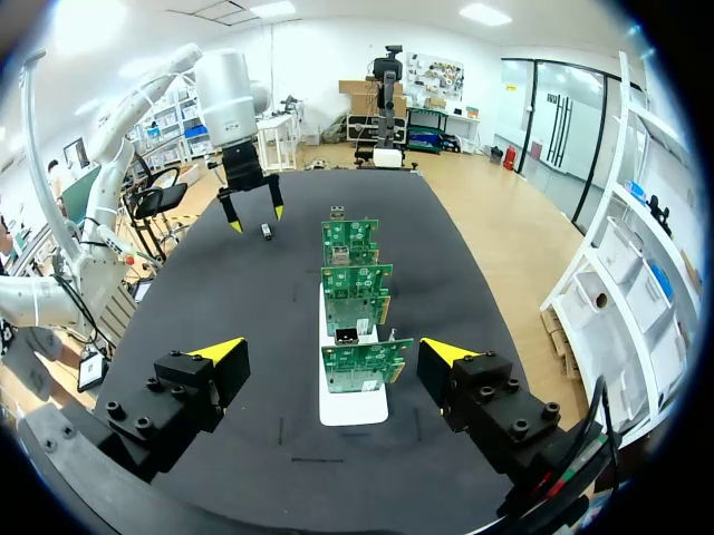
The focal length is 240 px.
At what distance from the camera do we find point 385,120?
2104mm

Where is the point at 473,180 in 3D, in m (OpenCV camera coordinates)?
(1.721, -1.067, 2.641)

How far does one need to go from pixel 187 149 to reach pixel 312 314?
495.6cm

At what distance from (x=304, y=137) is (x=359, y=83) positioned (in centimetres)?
130.0

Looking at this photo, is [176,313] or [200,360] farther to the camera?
[176,313]

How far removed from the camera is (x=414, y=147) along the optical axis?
3348 millimetres

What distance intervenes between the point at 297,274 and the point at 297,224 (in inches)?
6.33

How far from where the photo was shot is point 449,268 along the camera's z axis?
1.341 ft

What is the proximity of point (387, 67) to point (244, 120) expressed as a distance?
2208mm

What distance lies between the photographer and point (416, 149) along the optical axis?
3.419 meters

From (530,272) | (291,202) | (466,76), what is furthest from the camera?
(466,76)

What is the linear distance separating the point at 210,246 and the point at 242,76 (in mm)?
368

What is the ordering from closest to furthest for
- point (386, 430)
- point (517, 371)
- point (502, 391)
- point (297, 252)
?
point (502, 391) → point (386, 430) → point (517, 371) → point (297, 252)

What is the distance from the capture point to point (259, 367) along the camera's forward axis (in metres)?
0.278

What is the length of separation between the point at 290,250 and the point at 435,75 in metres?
4.423

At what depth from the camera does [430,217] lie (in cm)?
53.6

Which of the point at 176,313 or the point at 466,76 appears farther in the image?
the point at 466,76

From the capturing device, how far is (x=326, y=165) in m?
2.736

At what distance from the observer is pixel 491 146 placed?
3.626 metres

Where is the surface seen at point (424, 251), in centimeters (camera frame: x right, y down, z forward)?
(16.0, -1.9, 44.5)

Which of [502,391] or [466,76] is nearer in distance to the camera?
[502,391]

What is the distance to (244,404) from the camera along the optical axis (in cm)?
23.7

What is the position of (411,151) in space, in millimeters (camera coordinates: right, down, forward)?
(1115, -1798, 3455)
